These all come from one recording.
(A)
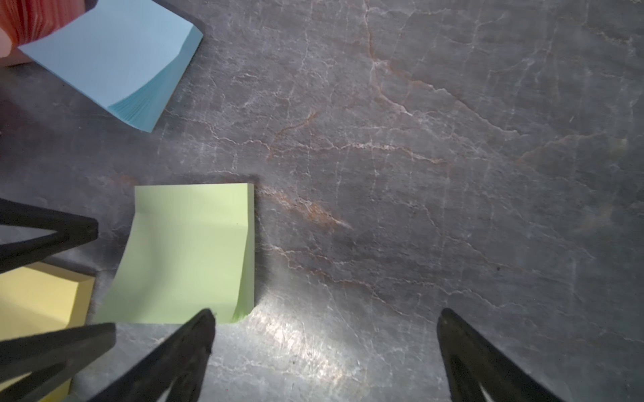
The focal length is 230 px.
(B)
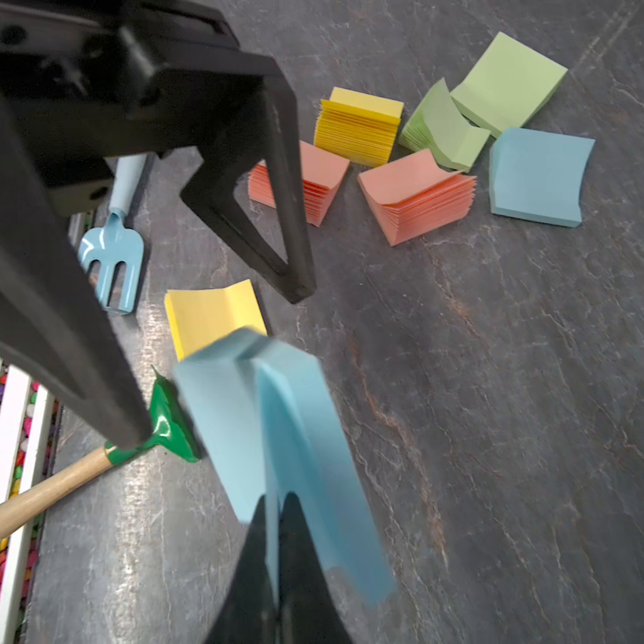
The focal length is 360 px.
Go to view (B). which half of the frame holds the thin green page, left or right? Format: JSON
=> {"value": "right"}
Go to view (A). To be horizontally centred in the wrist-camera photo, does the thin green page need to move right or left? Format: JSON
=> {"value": "right"}
